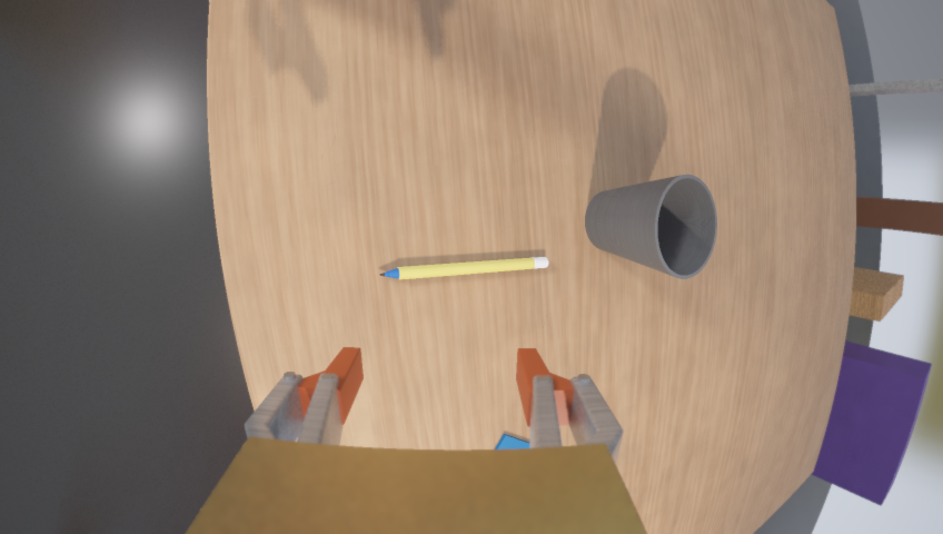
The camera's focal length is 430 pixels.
Is pixel (484, 286) positioned less than 25 cm from the arm's fingertips? Reply YES or NO.
=> YES.
With 20 cm more along my pointing direction, would I still be short of the cup at (636, 223)? Reply YES or NO.
=> NO.
Looking down the gripper's axis, how far ahead of the tips is the pen at (466, 268)? Round it.
=> 16 cm.
How far is pixel (628, 35) from the end of the gripper fingers? Round it.
=> 40 cm.
how far is the hand from pixel (307, 287) at the finger tips
Round it.
=> 16 cm.
distance left right from fingers to the cup at (636, 223)? Round it.
=> 14 cm right.
